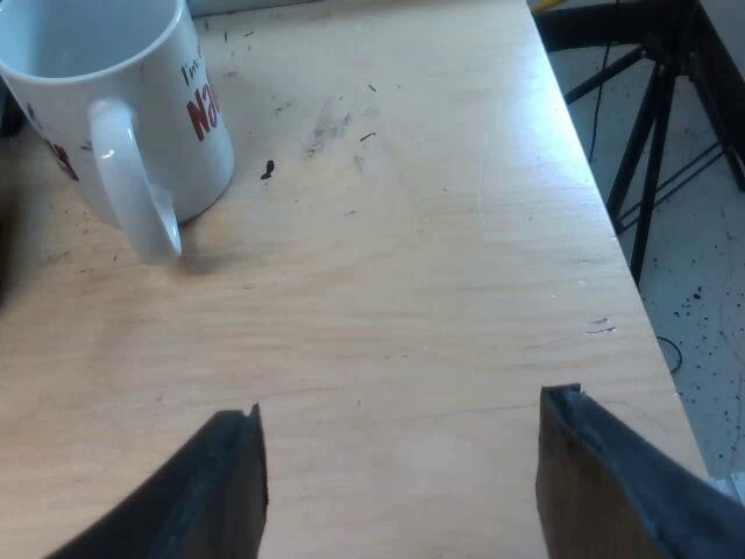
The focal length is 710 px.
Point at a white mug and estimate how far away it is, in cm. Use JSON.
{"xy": [107, 75], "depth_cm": 28.0}
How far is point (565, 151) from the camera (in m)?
0.369
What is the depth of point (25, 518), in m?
0.278
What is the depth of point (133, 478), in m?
0.285
